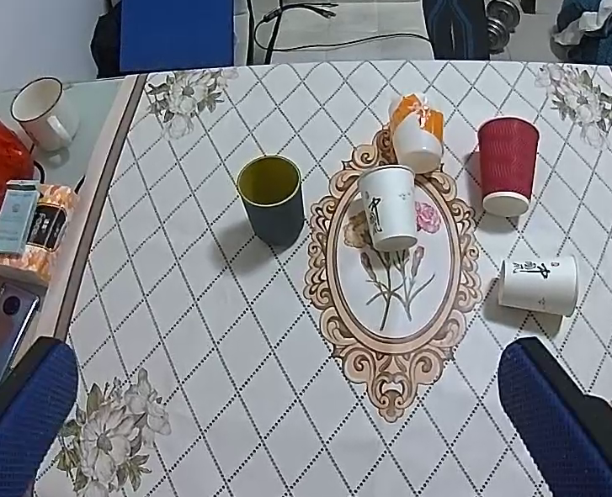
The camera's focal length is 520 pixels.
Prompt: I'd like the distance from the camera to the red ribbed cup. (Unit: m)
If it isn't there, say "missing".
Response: 0.616

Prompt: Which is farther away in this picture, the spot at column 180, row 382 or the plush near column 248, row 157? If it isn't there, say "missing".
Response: missing

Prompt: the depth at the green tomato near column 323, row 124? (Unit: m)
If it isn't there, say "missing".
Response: missing

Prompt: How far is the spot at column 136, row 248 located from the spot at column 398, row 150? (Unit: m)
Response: 0.374

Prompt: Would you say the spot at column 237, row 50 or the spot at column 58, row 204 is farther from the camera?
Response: spot at column 237, row 50

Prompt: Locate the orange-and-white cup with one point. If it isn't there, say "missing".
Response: column 416, row 132

